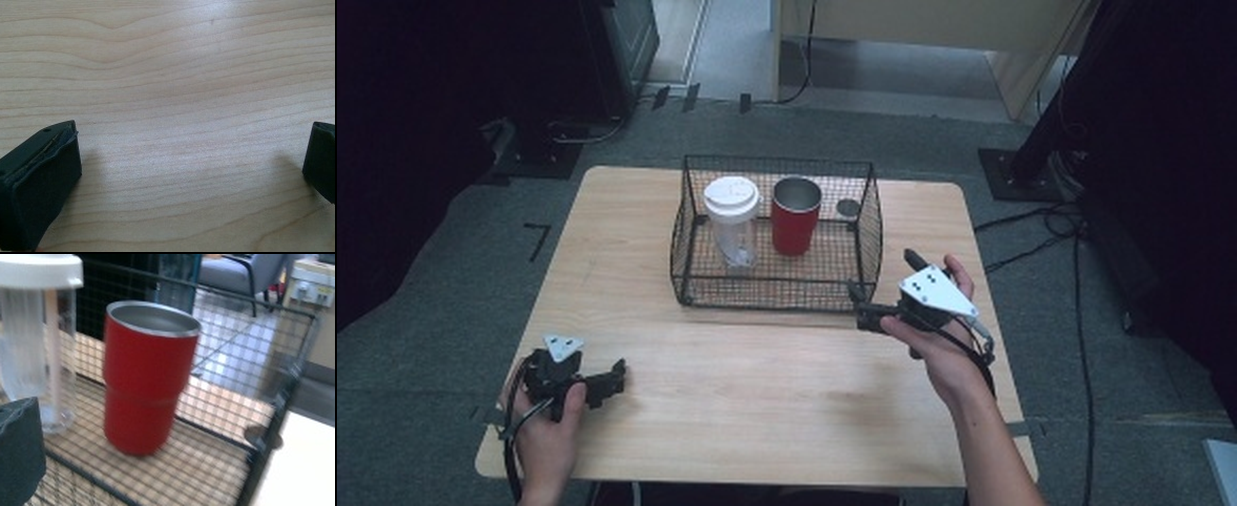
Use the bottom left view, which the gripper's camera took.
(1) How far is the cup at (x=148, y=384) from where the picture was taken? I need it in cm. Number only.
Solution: 26.3
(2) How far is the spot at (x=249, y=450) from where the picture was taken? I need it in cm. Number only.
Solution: 34.7
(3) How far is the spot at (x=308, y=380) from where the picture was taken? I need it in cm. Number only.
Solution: 206.7
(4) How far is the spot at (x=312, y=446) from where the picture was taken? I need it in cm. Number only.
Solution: 37.7
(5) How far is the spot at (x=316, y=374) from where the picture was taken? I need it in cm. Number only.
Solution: 205.9
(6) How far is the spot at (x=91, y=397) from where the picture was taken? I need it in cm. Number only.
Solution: 40.6
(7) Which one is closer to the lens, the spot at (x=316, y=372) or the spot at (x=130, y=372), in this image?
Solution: spot at (x=130, y=372)
